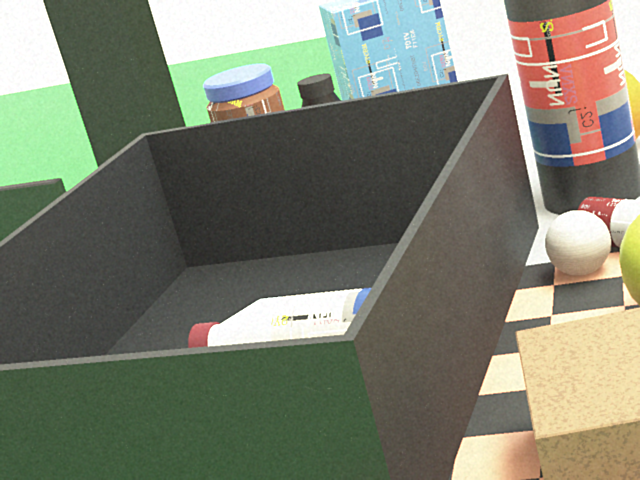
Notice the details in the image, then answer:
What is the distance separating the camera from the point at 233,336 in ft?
2.426

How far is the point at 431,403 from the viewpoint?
60.0 cm

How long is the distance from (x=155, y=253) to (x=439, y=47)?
0.989ft

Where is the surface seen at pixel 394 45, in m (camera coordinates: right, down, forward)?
(0.063, -0.165, 1.020)

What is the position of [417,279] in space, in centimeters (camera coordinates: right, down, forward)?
(4.9, 2.0, 60.1)

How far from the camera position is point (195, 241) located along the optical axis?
98.4cm

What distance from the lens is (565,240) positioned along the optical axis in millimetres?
777

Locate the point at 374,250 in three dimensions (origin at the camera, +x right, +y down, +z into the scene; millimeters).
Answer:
(42, 8, 926)

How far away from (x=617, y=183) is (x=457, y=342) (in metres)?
0.288

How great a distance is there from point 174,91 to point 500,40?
2.413 meters

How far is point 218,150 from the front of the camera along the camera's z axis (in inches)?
37.13

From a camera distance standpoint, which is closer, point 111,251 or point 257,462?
point 257,462

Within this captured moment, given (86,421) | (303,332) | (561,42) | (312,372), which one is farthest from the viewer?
(561,42)

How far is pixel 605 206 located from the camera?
32.07 inches

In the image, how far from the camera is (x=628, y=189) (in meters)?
0.891

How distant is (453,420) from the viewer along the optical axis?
63.2 cm

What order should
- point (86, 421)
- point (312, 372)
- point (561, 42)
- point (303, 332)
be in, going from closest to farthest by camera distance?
1. point (312, 372)
2. point (86, 421)
3. point (303, 332)
4. point (561, 42)

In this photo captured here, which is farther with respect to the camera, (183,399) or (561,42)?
(561,42)

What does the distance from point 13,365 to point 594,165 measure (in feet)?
1.554

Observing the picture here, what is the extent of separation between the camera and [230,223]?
3.172ft

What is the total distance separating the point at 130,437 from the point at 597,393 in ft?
0.713

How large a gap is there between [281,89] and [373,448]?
4296 mm
